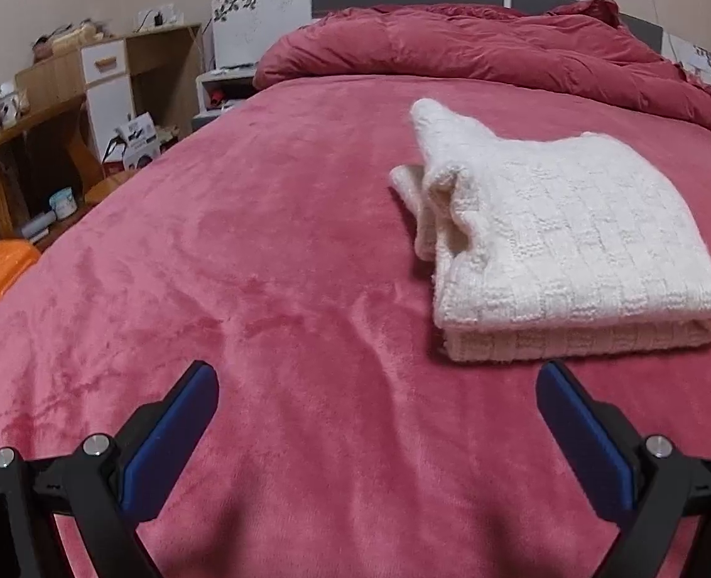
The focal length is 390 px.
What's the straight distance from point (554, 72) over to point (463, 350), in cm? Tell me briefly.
The Euclidean distance from point (554, 72) to point (463, 350) measures 112.0 cm.
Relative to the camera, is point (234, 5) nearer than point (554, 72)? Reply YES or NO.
NO.
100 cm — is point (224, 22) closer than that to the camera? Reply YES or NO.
NO.
